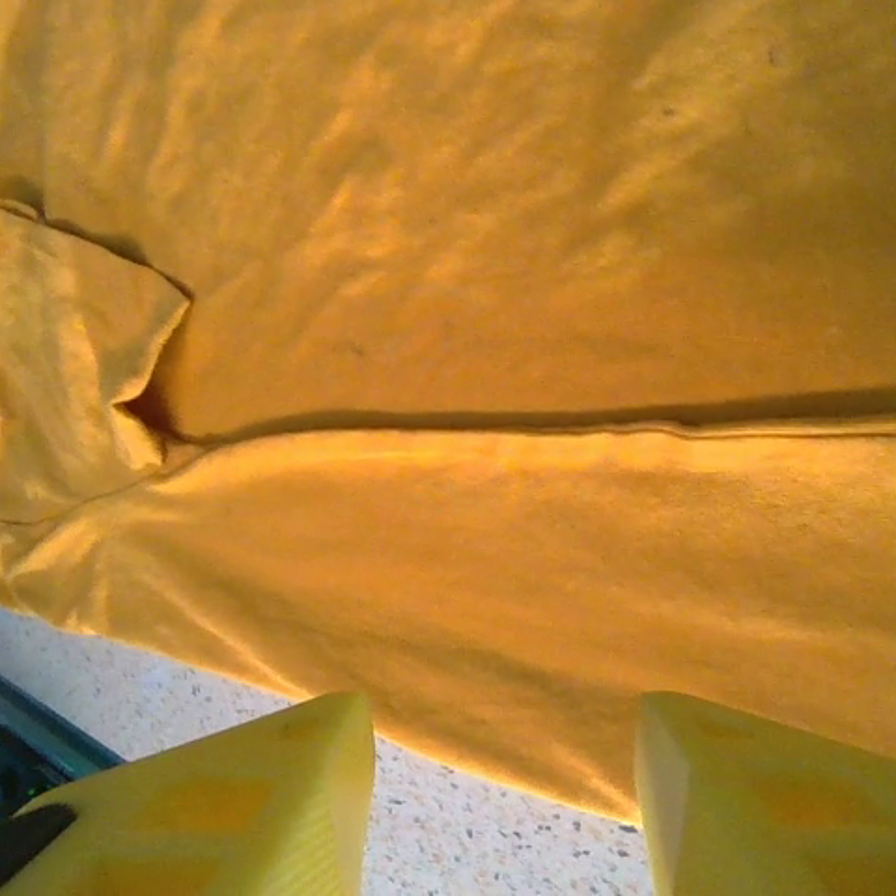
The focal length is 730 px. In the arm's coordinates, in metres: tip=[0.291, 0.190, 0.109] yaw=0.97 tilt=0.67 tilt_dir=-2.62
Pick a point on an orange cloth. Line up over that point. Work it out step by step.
Orange cloth: pixel (486, 241)
Going straight down, the gripper lands at: (740, 538)
Error right in the image ≈ -0.069 m
Error up in the image ≈ 0.071 m
Image right, in the arm's axes = (cos(yaw), sin(yaw)) = (cos(0.97), sin(0.97)) = (0.565, 0.825)
Image up, in the arm's axes = (-sin(yaw), cos(yaw)) = (-0.825, 0.565)
Move = error right × image right + error up × image up = -0.069 × (0.565, 0.825) + 0.071 × (-0.825, 0.565) = (-0.098, -0.017) m
New position = tip + move = (0.291, 0.190) + (-0.098, -0.017) = (0.193, 0.173) m
Distance to move = √((-0.098)² + (-0.017)²) = 0.099 m
Lined up already (within 0.02 m)? 0.099 ≥ 0.02, so no
